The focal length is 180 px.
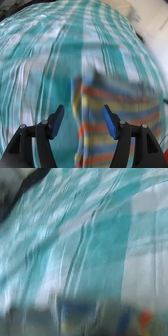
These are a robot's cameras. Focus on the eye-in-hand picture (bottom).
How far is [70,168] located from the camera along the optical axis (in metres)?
1.155

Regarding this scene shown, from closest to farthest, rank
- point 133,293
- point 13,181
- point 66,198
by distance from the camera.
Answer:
1. point 133,293
2. point 66,198
3. point 13,181

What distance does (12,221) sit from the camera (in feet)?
4.153

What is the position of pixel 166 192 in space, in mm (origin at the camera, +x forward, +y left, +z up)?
(290, -140, 114)

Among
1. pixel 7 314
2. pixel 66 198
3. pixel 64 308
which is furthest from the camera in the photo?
pixel 66 198

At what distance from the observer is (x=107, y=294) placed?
0.211m

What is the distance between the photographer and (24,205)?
1.415 metres

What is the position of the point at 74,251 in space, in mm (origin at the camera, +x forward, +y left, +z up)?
(326, 18, 2)

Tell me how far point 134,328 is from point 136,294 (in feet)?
0.137

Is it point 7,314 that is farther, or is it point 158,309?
point 7,314

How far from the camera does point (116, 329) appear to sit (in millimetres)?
166

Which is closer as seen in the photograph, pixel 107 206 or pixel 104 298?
pixel 104 298

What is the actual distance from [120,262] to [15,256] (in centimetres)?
42.4

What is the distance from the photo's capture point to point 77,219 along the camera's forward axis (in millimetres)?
418

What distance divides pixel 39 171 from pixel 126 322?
4.809 feet

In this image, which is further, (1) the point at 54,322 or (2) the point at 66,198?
(2) the point at 66,198

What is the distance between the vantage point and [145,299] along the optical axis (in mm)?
177

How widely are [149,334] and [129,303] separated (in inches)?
1.72

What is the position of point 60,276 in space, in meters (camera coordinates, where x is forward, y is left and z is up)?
(0.303, 0.040, -0.040)

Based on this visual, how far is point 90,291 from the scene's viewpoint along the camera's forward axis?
0.760 feet

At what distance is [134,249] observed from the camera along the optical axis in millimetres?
238

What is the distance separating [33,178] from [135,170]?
3.709ft

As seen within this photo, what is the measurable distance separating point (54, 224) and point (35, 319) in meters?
0.341
